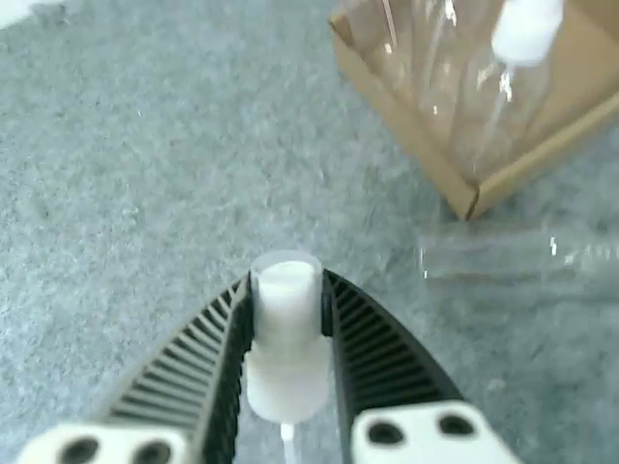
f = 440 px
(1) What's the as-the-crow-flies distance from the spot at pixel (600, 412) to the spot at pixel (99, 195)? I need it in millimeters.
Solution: 408
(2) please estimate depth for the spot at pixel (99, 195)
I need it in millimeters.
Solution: 391
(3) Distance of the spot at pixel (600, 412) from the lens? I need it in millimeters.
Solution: 255
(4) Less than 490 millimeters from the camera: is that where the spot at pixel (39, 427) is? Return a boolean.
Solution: true
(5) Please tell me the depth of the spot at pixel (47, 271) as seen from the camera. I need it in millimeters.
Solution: 379
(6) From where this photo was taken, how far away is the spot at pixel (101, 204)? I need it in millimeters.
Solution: 388
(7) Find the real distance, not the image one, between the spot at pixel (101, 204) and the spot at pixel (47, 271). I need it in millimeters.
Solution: 72
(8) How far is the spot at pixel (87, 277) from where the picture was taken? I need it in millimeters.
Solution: 368
